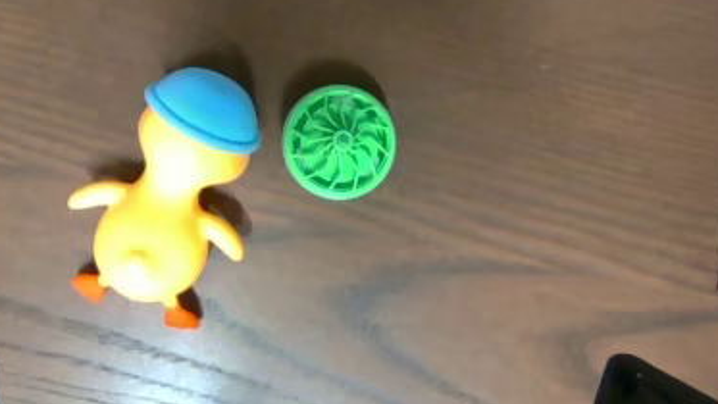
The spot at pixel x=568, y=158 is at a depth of 325 mm.
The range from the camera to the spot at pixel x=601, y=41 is 325 mm.
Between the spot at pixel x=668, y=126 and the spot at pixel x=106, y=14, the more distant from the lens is the spot at pixel x=668, y=126.
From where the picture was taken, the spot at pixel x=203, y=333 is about 301 mm away.
